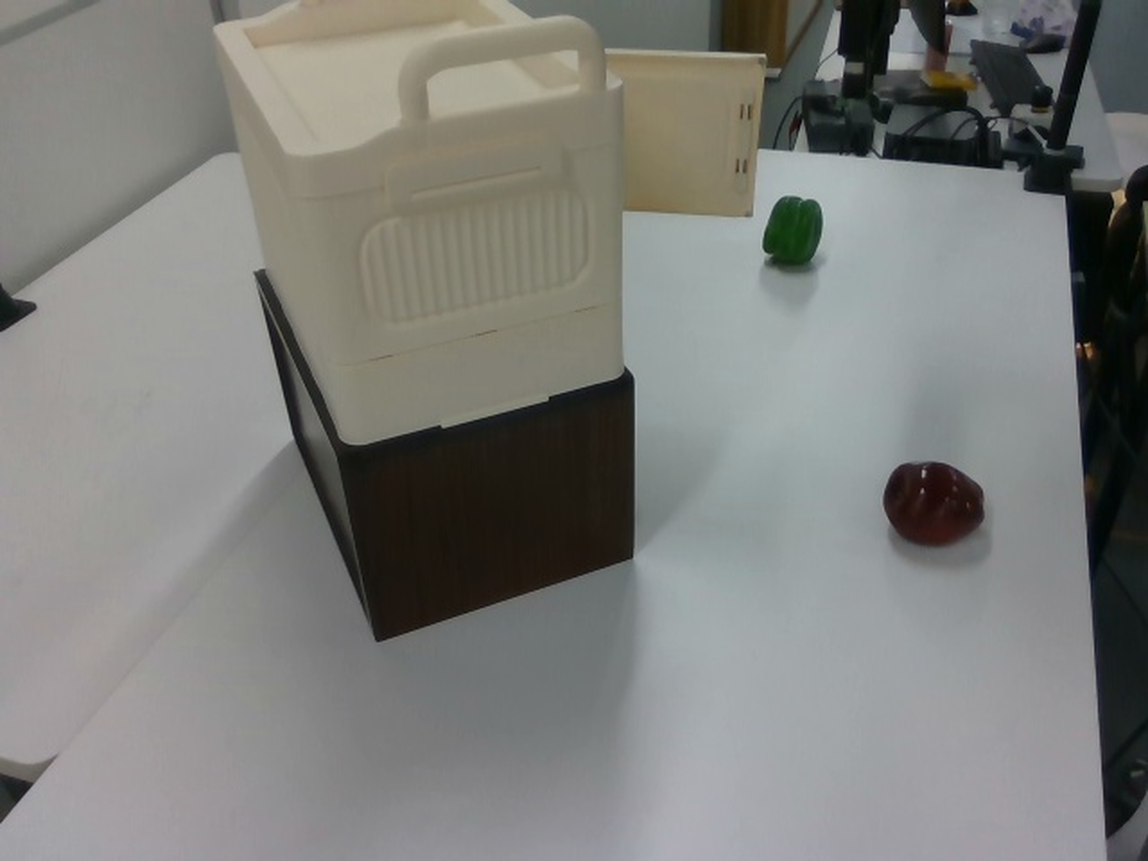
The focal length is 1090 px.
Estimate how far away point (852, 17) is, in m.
1.029
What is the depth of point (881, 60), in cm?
114.1
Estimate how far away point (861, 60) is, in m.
1.048
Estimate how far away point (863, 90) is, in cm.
107.3
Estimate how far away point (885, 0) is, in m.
1.048
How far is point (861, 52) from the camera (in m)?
1.032
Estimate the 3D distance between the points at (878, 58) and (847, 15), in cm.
13.3
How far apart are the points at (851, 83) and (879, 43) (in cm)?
10.1
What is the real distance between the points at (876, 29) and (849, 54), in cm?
4.0
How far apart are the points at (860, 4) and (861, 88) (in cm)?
8.5
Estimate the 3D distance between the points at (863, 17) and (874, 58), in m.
0.133
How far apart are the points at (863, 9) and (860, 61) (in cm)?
5.2
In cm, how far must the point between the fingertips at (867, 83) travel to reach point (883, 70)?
4.3
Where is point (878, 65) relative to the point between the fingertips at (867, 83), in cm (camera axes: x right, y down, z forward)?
1.9, -2.8, 2.8
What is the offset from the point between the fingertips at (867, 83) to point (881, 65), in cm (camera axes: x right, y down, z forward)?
2.2, -2.7, 2.6
